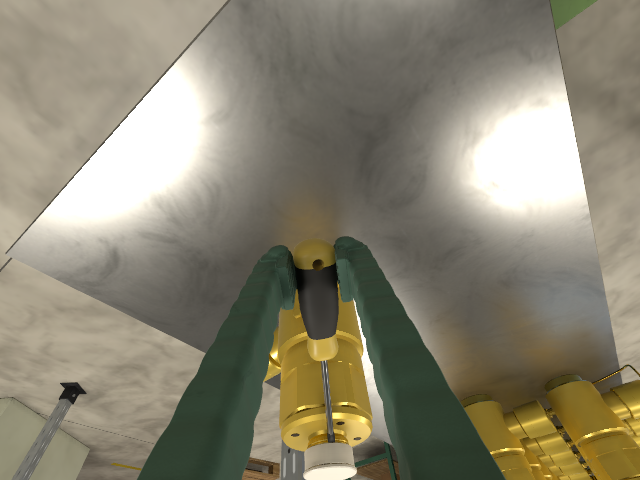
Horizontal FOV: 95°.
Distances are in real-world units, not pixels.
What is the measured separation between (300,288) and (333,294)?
26mm

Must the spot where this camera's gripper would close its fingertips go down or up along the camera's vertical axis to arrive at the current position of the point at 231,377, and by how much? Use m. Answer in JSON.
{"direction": "down", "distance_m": 0.024}

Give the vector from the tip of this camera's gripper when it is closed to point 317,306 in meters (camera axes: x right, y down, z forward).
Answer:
(0.002, 0.029, -0.011)

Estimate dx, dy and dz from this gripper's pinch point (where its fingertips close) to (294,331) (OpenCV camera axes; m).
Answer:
(-0.028, 0.092, 0.131)

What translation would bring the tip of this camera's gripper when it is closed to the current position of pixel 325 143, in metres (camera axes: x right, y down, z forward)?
(0.011, -0.137, 0.115)

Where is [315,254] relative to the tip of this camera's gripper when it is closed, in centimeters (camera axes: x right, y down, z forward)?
(0.1, -1.2, -2.3)

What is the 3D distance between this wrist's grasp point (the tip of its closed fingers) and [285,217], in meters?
0.188

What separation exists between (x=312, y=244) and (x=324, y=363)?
112 mm

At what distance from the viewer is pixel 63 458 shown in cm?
262.7

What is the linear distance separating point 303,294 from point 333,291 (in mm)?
23

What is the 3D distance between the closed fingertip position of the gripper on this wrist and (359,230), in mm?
210

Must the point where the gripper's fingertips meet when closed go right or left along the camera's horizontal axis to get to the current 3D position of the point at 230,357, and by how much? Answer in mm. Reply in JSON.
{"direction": "left", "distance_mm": 29}

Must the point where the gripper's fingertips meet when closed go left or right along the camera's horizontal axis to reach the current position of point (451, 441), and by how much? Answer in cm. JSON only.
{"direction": "right", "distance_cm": 3.4}

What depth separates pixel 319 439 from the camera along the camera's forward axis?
0.969ft

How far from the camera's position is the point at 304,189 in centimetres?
38.3

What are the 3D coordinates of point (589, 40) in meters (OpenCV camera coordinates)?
(0.974, -0.721, 1.056)

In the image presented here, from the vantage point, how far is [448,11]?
27.8cm

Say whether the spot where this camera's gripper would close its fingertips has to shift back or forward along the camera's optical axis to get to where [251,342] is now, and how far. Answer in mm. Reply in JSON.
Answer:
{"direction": "back", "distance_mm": 112}

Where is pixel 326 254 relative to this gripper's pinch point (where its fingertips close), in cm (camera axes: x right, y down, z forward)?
(0.9, -1.1, -2.1)

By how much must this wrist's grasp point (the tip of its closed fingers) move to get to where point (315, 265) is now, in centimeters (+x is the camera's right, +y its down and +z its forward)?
(0.1, -0.3, -1.1)
